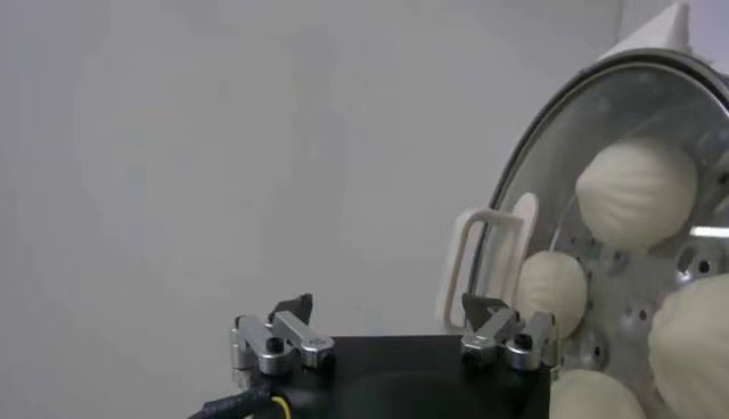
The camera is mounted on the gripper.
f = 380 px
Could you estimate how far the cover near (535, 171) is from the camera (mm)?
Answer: approximately 339 mm
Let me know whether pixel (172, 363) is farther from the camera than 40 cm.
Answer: yes
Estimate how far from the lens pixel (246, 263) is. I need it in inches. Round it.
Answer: approximately 22 in
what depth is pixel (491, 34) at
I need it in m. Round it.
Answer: approximately 0.62 m
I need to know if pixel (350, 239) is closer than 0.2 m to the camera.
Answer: no
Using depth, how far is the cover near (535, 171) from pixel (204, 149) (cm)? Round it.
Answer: approximately 47 cm
